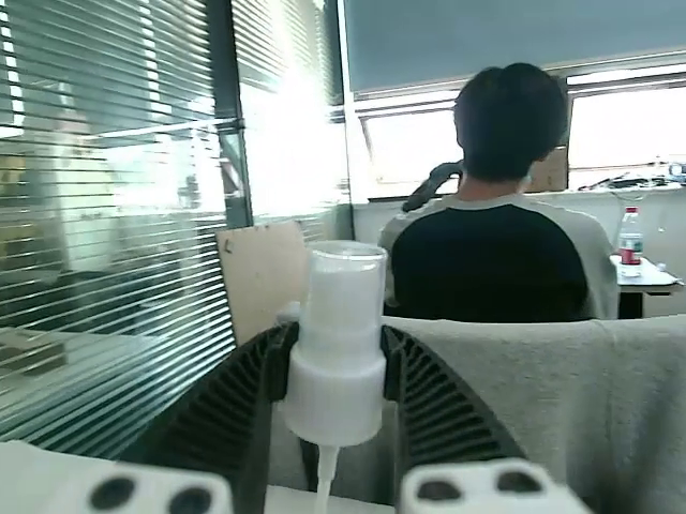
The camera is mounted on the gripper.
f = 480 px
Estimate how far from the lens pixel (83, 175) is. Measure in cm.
I'd say 106.7 cm.
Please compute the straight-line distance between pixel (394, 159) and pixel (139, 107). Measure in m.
Best guess: 1.688 m.
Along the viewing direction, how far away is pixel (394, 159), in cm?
271.9 cm, roughly.
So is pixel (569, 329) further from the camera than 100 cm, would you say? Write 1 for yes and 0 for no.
0
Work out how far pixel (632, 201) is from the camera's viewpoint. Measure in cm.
It's 236.4 cm away.
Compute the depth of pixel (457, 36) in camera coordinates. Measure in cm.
Looks like 248.0 cm.
